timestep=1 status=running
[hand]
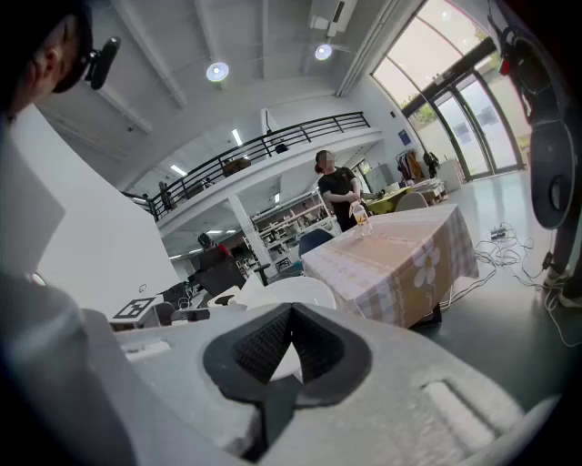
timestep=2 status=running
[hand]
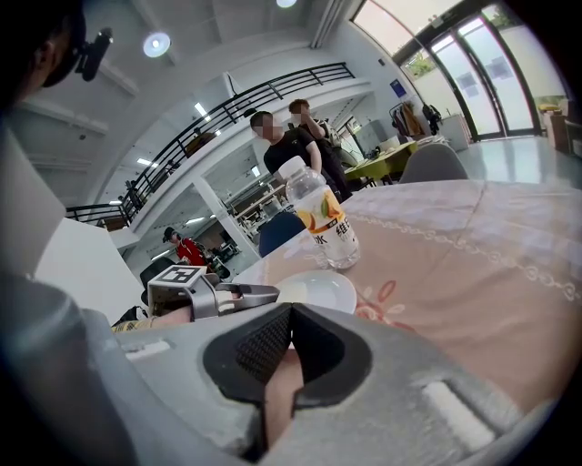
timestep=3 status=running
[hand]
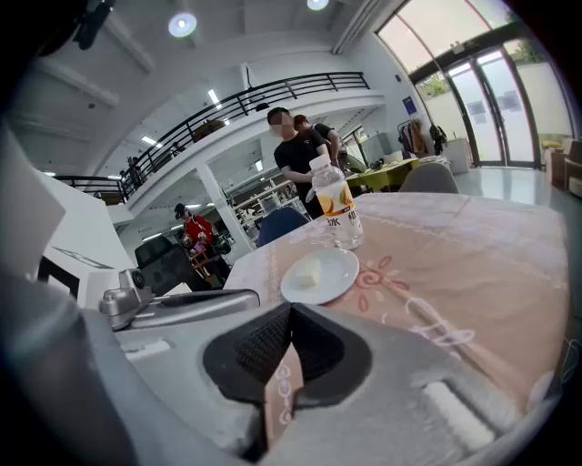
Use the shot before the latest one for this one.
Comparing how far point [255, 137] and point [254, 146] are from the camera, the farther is point [254, 146].
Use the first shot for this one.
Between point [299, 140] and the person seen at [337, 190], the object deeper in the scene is point [299, 140].
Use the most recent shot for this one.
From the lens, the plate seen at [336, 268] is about 0.24 m away.
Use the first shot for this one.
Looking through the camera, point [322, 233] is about 1.48 m away.
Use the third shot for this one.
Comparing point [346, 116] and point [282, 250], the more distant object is point [346, 116].
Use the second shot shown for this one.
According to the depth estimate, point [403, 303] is 0.11 m from the camera.
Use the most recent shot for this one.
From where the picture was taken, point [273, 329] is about 0.08 m away.
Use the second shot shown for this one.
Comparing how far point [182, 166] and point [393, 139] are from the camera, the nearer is point [393, 139].
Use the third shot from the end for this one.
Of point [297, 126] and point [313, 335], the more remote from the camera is point [297, 126].
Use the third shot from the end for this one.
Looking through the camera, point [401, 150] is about 3.15 m away.
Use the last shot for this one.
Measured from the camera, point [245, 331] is 0.06 m away.
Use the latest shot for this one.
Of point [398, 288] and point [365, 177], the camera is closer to point [398, 288].
